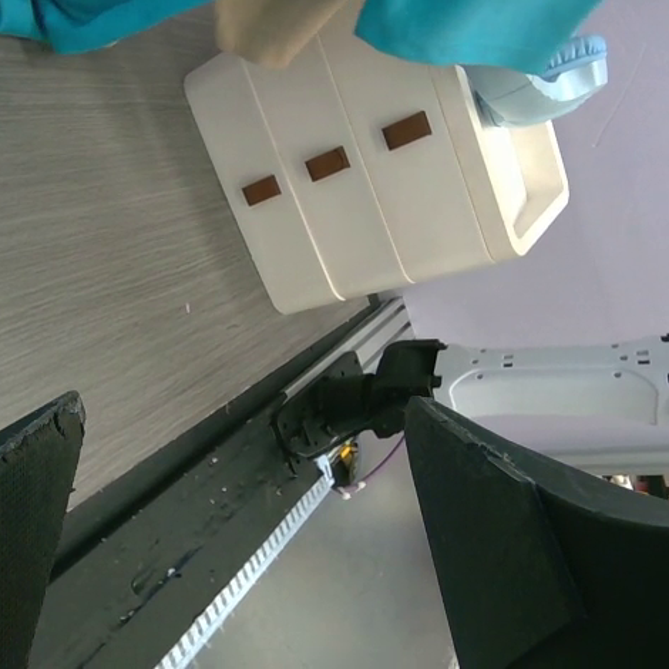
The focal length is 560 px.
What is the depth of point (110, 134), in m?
0.469
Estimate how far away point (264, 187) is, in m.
0.548
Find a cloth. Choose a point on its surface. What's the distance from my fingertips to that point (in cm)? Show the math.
Where the fingertips would meet: pixel (249, 399), depth ≈ 14.9 cm
Cloth: pixel (511, 27), depth ≈ 31.9 cm
Ahead = object depth - fingertip depth = 31.9 - 14.9 = 17.0 cm
Right of the fingertips ≈ 14.8 cm
Down from the fingertips ≈ -19.3 cm
Straight-line distance = sqrt(ahead^2 + right^2 + down^2) = sqrt(17.0^2 + 14.8^2 + (-19.3)^2) = 29.7 cm
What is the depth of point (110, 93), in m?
0.477
